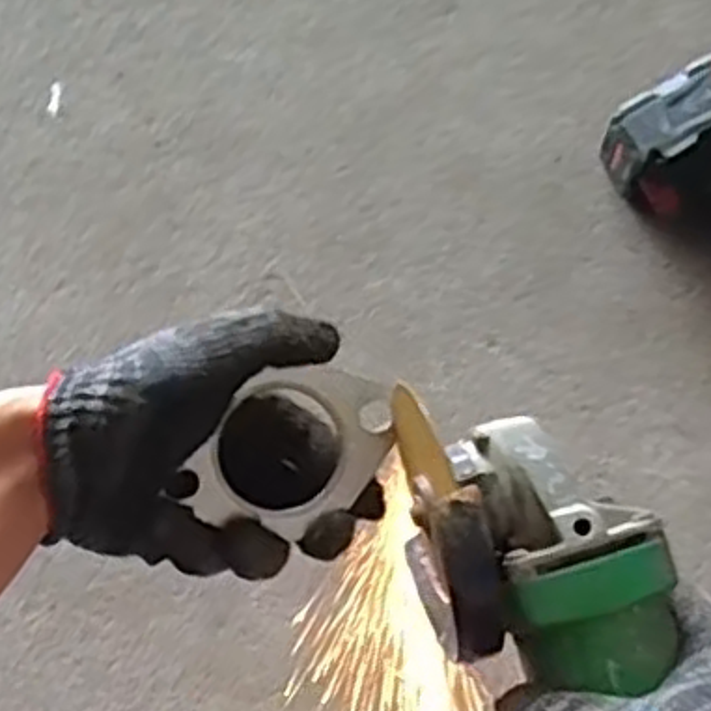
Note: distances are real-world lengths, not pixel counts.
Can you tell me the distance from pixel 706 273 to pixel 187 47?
49.7 cm

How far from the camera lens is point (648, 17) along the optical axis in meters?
0.966

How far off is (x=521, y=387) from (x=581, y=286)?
0.099 m

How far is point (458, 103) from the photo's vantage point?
96.1cm

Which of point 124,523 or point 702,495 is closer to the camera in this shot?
point 124,523

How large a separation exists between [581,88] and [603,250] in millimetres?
154

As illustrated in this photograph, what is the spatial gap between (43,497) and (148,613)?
386 millimetres

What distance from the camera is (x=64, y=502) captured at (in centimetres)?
40.2

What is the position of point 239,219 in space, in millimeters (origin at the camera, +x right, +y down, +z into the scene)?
(-99, -114, 898)

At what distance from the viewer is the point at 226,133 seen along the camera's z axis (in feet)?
3.091

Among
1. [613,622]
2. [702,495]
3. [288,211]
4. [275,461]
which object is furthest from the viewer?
[288,211]

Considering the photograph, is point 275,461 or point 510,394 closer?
point 275,461

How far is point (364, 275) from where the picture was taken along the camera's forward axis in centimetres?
87.6

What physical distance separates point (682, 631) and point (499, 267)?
510 mm

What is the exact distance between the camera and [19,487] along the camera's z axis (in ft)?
1.265

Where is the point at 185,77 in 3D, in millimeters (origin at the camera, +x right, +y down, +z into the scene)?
(-154, -249, 968)

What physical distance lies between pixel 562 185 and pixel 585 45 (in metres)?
0.129

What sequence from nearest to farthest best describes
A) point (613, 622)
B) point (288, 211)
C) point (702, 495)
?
point (613, 622)
point (702, 495)
point (288, 211)

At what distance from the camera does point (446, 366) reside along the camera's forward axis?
0.847m

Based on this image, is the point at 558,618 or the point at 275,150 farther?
the point at 275,150

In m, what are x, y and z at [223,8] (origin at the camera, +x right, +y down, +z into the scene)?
(-0.124, -0.318, 1.000)

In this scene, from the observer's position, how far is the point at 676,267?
880 mm

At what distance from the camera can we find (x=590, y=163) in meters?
0.923
